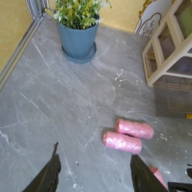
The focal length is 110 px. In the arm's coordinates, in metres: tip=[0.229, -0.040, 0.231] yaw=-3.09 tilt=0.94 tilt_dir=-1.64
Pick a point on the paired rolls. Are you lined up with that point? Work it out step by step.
Paired rolls: at (122, 141)
Spot straight below the gripper: (80, 158)
Error right in the image: about 0.107 m
Error up in the image: about 0.037 m
Image right, in the arm's axes = (cos(yaw), sin(yaw)) = (cos(-3.09), sin(-3.09)) = (-0.999, -0.052)
Image up, in the arm's axes = (-sin(yaw), cos(yaw)) = (0.052, -0.999)
Move = error right * image right + error up * image up = 0.107 * (-0.999, -0.052) + 0.037 * (0.052, -0.999) = (-0.105, -0.043) m
New position = tip + move = (0.229, -0.040) + (-0.105, -0.043) = (0.124, -0.083) m
Distance to move = sqrt((-0.105)^2 + (-0.043)^2) = 0.113 m
Lined up (within 0.02 m)? 0.113 >= 0.02, so no
